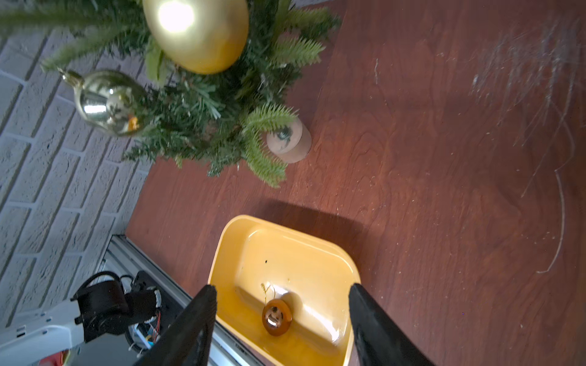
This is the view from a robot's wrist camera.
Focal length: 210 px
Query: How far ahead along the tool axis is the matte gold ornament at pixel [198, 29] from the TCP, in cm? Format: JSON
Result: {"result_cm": 6.4}
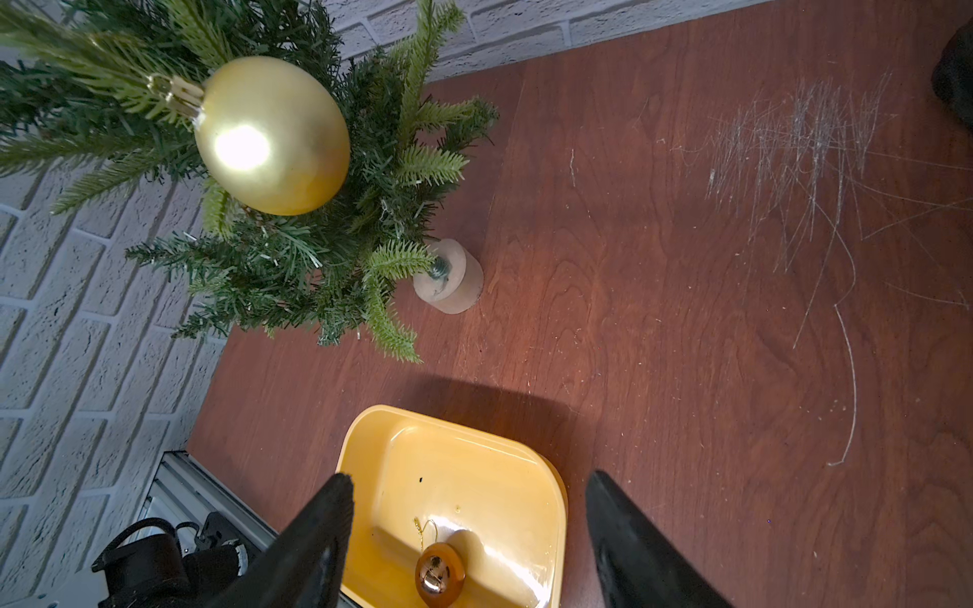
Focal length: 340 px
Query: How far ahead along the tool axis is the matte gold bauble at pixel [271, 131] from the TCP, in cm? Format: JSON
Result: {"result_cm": 7.4}
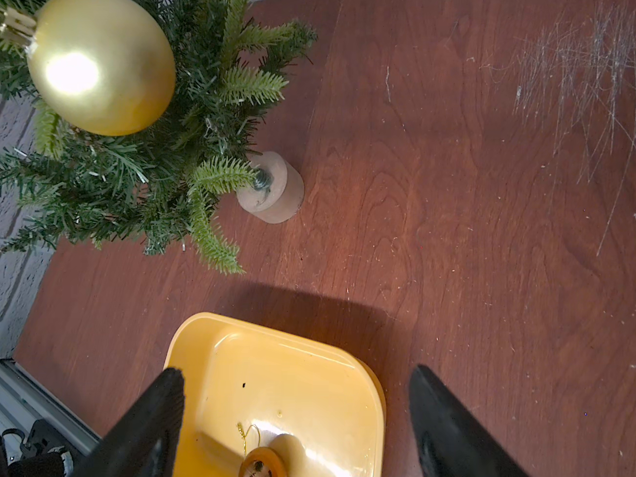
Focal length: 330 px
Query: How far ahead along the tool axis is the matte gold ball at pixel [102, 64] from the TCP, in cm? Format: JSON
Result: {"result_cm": 7.3}
